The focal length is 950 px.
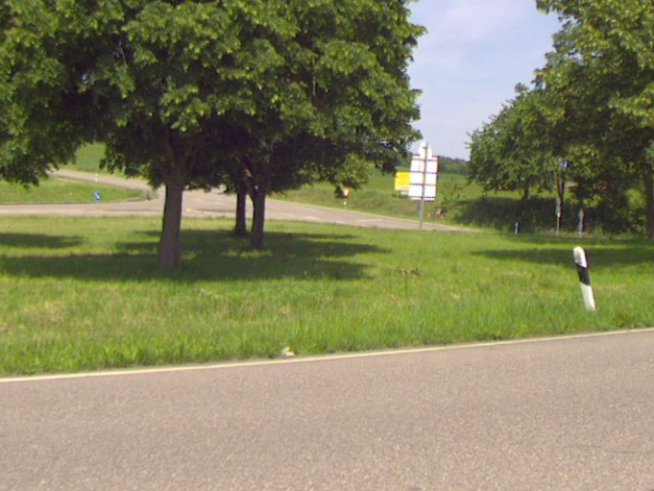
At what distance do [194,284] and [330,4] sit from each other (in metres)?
6.21

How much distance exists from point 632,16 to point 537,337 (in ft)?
56.5

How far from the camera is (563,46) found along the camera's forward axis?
45.8 metres

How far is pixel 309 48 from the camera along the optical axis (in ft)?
62.4

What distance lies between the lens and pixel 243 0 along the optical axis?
16.7 metres

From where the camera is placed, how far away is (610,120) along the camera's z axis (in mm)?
27556

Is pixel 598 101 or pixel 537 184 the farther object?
pixel 537 184

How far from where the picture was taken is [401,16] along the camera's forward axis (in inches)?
802

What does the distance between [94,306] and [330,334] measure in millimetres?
5021

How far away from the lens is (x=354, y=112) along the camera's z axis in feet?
61.5

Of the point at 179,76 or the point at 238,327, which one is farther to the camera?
the point at 179,76

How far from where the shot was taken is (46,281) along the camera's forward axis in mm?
19040

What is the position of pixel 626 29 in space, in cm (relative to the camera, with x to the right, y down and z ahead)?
(788, -551, 2525)

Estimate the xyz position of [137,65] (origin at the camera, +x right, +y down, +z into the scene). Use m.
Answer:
(-3.51, -3.20, 17.38)

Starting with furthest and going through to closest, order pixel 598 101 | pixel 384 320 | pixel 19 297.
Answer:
pixel 598 101 > pixel 19 297 > pixel 384 320

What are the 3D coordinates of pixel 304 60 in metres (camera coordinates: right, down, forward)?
(-0.45, -3.55, 18.76)

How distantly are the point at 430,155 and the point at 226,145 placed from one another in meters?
41.4

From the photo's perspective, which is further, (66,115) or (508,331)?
(66,115)

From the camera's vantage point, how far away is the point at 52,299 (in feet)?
52.2

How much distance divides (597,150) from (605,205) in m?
54.4

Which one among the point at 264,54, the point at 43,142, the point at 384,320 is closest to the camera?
the point at 384,320

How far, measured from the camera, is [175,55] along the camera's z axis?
16866mm

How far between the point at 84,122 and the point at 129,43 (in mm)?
2799
